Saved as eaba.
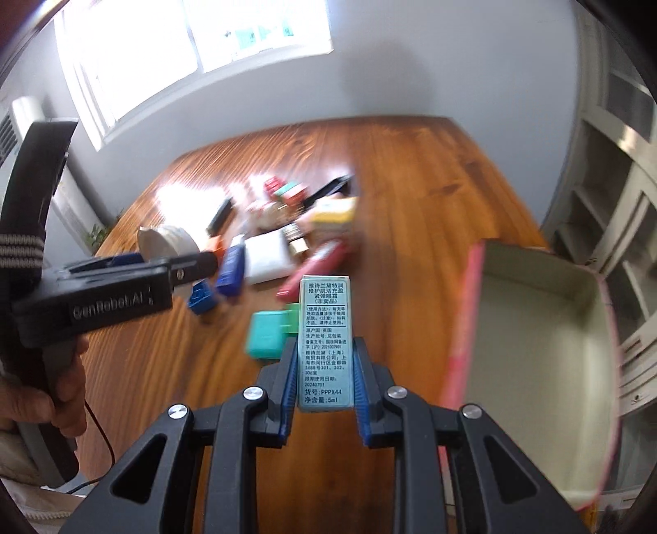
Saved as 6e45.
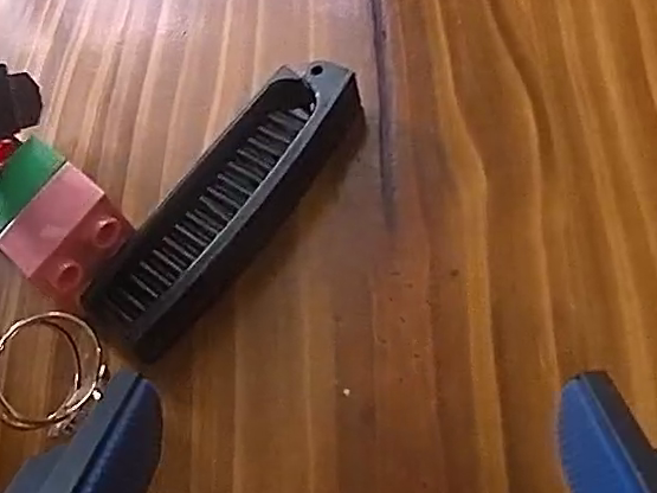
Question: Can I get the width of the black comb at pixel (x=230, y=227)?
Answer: 3.0 centimeters

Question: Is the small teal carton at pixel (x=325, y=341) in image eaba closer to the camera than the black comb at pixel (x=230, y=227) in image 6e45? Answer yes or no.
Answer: yes

